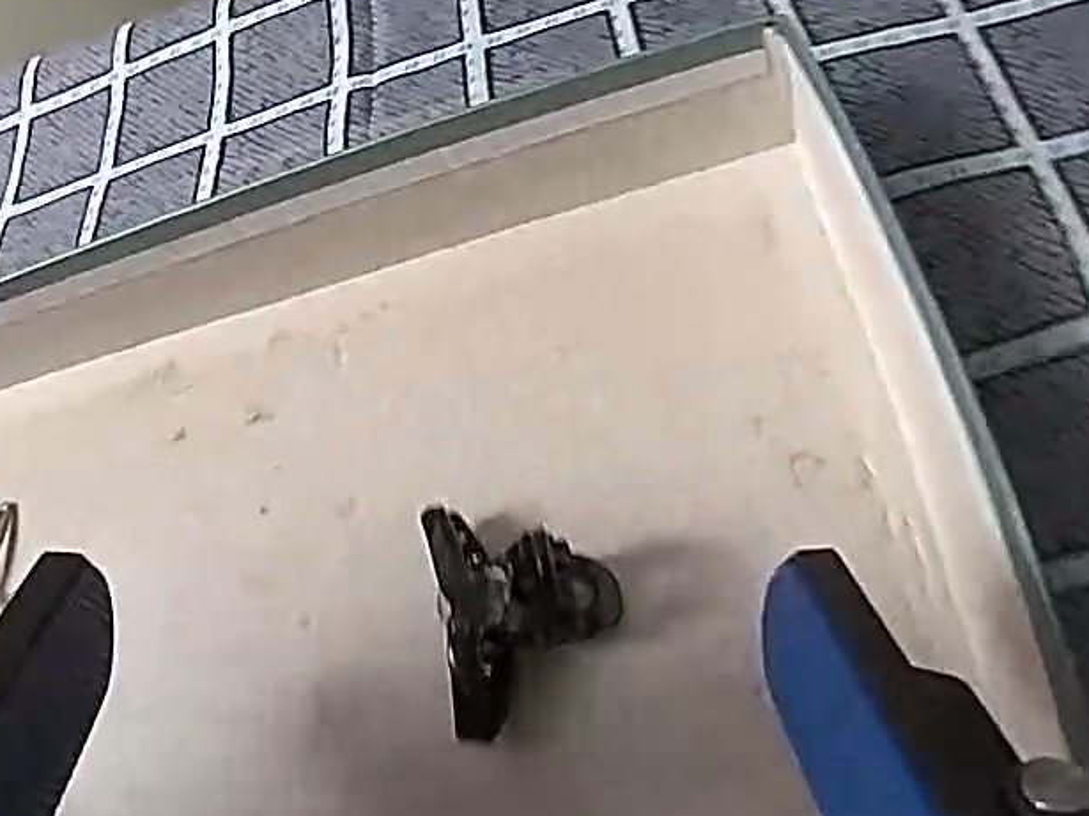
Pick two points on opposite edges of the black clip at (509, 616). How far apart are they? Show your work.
Actual span ≈ 3.0 cm
Edges: (444, 627), (622, 598)
Apparent span = √((622 − 444)² + (627 − 598)²) = 180 px
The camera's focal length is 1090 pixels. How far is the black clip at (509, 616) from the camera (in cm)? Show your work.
Distance = focal length × actual span ÷ apparent span = 1090 × 3.0 ÷ 180 = 18.2 cm
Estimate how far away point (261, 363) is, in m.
0.24
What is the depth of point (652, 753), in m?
0.16
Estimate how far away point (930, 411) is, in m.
0.16
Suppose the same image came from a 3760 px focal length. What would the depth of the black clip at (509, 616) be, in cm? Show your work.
Distance = focal length × actual span ÷ apparent span = 3760 × 3.0 ÷ 180 = 62.7 cm
